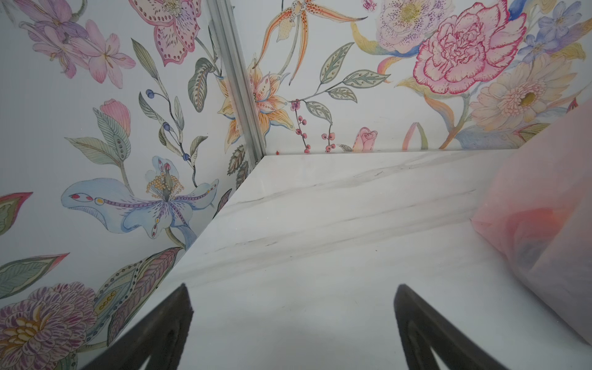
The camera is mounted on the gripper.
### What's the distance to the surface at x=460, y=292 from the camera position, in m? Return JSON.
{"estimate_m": 0.201}

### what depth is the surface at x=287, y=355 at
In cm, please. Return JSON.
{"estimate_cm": 18.2}

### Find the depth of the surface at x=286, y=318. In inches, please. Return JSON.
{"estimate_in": 8.2}

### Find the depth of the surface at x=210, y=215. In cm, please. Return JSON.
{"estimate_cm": 42.8}

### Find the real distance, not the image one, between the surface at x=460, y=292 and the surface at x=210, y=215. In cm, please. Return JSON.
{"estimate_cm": 40.5}

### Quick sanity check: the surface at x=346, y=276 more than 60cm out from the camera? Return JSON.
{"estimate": false}

